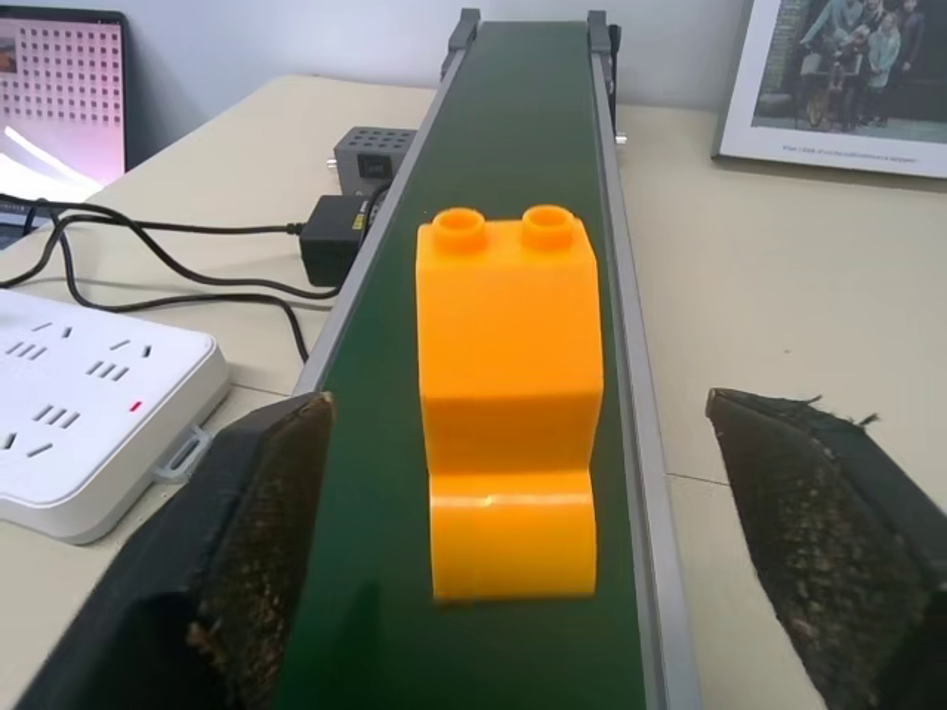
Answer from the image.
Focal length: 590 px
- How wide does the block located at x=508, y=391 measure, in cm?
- Probably around 3.2 cm.
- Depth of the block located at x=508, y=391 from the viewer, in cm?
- 10.2 cm.
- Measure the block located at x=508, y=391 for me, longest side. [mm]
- It comes to about 71 mm.
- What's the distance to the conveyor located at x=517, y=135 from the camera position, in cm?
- Close to 30.5 cm.
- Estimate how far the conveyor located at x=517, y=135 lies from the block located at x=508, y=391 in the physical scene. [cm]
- My estimate is 23.8 cm.
